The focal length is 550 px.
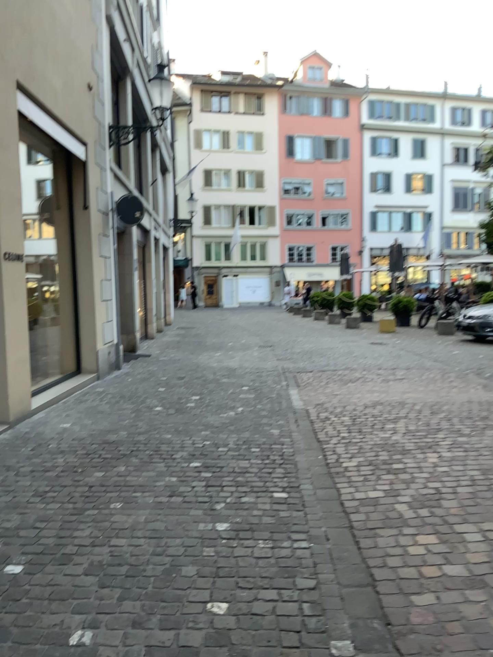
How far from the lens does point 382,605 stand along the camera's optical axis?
7.45ft

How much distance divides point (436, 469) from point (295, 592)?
71.7 inches

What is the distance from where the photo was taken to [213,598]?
234cm

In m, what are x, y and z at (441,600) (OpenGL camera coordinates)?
(0.82, -1.17, -2.28)

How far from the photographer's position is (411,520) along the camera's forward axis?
119 inches

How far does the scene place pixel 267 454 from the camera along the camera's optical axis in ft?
14.4

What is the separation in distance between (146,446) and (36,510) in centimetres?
133

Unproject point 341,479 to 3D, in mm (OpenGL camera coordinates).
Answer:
(662, -1094, -3764)

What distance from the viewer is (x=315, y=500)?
3.42 m

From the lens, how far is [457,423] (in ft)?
15.7

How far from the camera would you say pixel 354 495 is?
3.46m

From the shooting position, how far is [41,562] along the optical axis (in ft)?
8.66

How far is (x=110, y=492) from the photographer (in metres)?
3.52

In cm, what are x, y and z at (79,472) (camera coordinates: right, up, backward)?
(-119, -108, -391)

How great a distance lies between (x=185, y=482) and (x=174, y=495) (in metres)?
0.24
